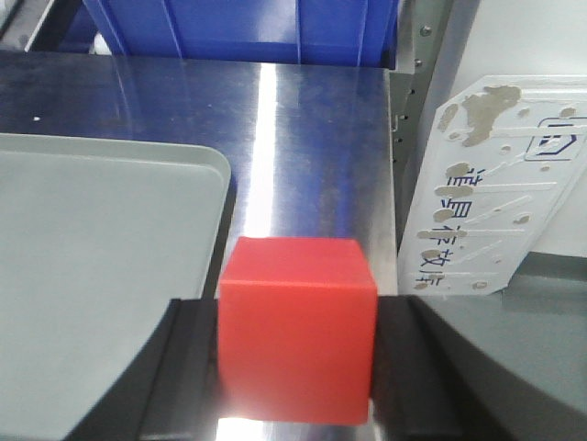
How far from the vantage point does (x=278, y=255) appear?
0.11 metres

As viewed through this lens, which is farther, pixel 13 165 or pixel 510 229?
pixel 510 229

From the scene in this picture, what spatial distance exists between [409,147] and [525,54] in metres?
0.22

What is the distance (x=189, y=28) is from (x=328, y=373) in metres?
0.46

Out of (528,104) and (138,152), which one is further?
(528,104)

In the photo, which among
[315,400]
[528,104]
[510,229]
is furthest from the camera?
[510,229]

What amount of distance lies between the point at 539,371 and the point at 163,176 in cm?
109.5

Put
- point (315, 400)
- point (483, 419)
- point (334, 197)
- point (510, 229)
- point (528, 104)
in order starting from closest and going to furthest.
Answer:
point (483, 419) < point (315, 400) < point (334, 197) < point (528, 104) < point (510, 229)

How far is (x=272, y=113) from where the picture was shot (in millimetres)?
451

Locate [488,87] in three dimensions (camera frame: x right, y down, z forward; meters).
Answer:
(0.319, -0.193, 0.751)

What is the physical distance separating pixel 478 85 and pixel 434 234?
0.40m

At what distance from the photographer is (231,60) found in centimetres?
51.9

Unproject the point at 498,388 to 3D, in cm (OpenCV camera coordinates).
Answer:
(3.5, 3.1, 7.8)

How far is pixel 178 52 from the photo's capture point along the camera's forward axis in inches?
20.17

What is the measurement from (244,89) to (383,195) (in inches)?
7.51

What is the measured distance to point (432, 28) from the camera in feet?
1.90

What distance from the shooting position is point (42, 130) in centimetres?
43.8

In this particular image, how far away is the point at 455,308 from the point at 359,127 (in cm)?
94.0

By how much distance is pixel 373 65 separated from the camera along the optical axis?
1.680 ft

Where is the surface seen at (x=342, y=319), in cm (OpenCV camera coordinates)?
(1.1, 2.5, 9.9)

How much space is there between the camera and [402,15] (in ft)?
1.80

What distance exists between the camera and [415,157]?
0.91 meters

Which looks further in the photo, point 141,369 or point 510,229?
point 510,229
